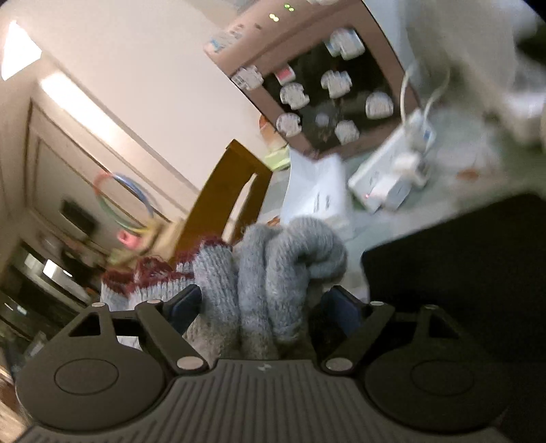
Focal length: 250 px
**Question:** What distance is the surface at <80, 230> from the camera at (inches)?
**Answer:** That's 114.7 inches.

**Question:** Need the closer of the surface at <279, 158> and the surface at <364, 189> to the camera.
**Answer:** It's the surface at <364, 189>.

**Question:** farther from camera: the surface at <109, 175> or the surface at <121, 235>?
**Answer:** the surface at <121, 235>

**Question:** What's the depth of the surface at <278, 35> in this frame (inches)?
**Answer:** I'd say 11.4 inches.

